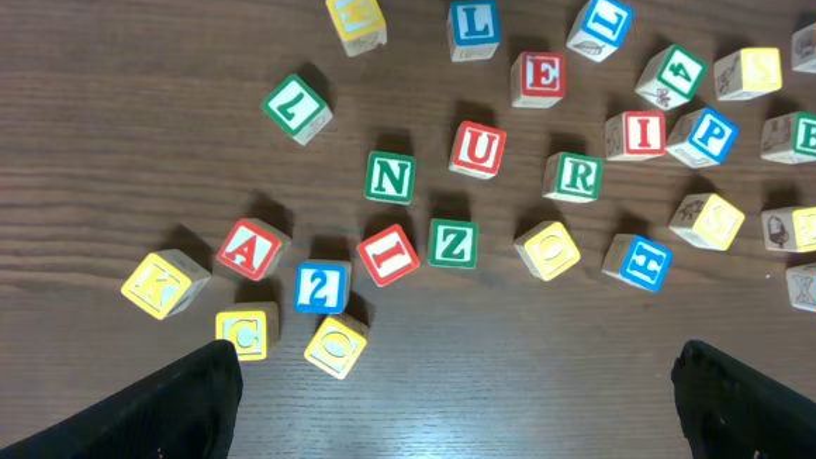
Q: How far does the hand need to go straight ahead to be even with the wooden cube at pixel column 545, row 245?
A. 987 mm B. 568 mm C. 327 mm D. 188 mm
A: D
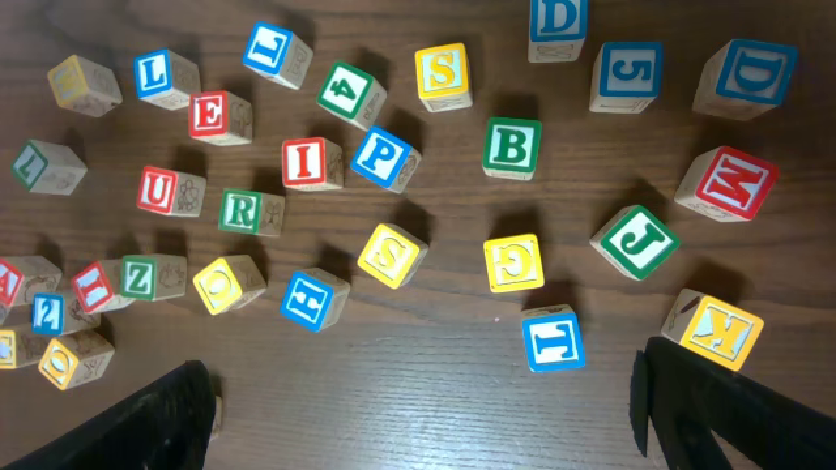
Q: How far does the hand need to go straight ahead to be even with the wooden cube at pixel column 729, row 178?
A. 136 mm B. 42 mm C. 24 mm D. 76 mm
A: A
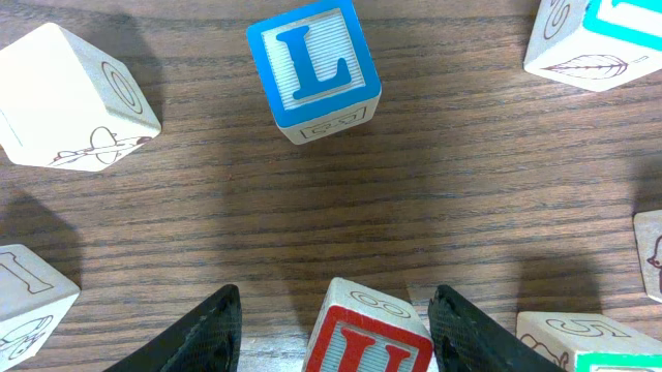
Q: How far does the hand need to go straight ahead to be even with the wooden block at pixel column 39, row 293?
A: 9 mm
